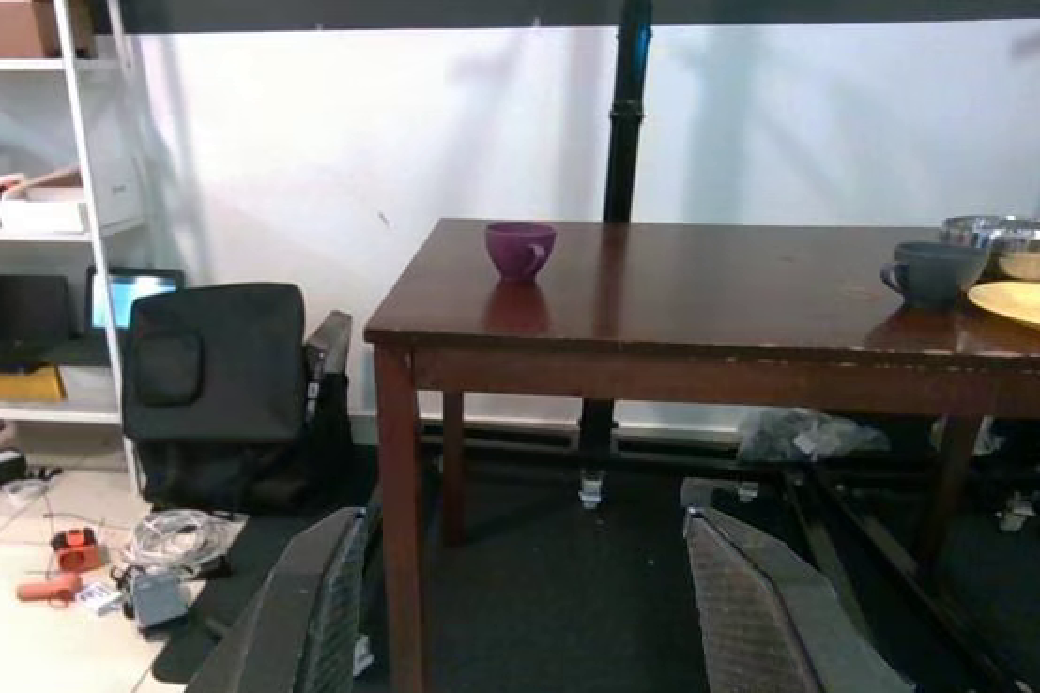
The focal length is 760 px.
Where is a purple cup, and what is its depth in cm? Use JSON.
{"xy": [519, 248], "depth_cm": 87.3}
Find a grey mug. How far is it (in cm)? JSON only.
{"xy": [926, 275], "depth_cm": 78.7}
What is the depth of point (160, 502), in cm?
158.8
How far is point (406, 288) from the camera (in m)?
0.88
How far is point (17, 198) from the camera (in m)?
1.48
